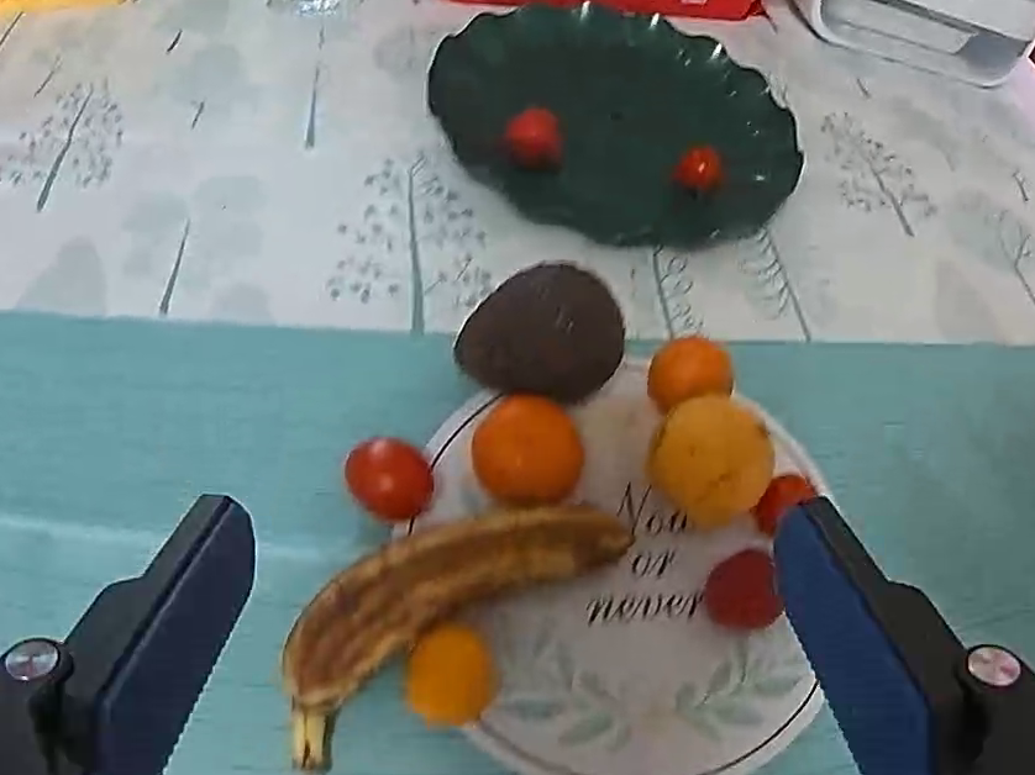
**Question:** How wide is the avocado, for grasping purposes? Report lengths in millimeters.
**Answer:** The physical width of the avocado comes out to 61 millimeters.

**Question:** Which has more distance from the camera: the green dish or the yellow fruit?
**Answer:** Between the yellow fruit and the green dish, the greater distance from the camera belongs to the green dish.

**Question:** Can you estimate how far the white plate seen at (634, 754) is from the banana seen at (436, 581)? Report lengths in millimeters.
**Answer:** Going straight from the banana to the white plate covers 103 millimeters.

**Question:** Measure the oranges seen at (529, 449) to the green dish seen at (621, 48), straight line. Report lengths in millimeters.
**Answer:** Measured in 3D, the distance from the oranges to the green dish is 345 millimeters.

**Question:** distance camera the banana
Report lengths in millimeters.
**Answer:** The camera's distance to the banana comes out to 255 millimeters.

